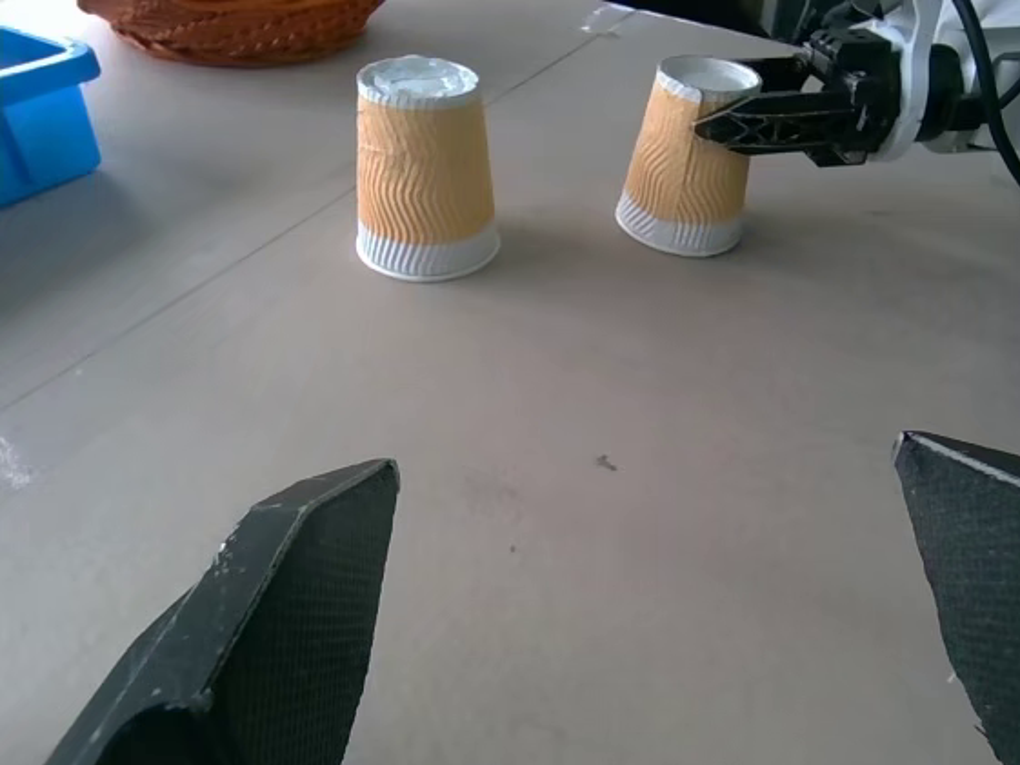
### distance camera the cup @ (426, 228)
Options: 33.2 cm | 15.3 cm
33.2 cm

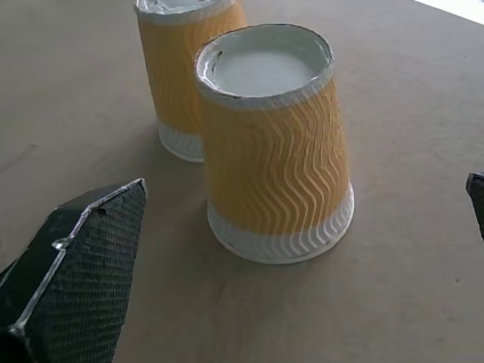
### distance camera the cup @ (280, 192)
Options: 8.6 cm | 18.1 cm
18.1 cm

